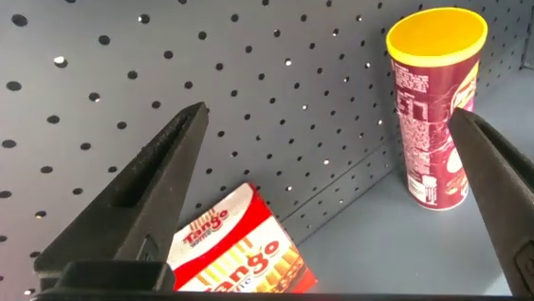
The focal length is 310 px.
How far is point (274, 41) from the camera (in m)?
0.24
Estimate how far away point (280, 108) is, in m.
0.27
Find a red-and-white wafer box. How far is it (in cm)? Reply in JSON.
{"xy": [232, 253], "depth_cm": 26.3}
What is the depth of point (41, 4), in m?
0.16
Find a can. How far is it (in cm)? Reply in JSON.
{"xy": [434, 40], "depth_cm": 27.3}
